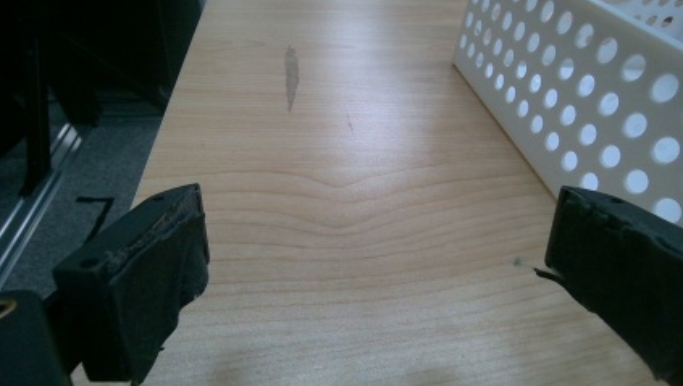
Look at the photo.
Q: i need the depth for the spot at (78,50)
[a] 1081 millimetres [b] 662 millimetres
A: [a] 1081 millimetres
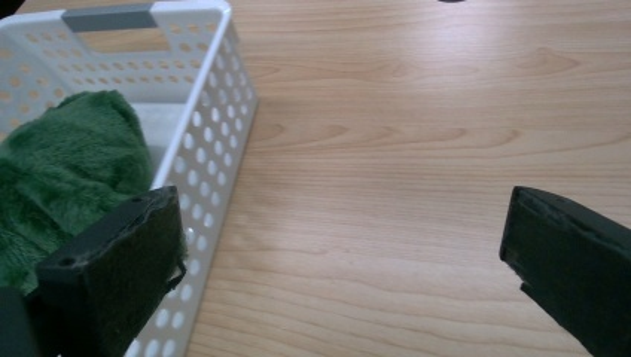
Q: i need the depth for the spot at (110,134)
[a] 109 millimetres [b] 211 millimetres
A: [b] 211 millimetres
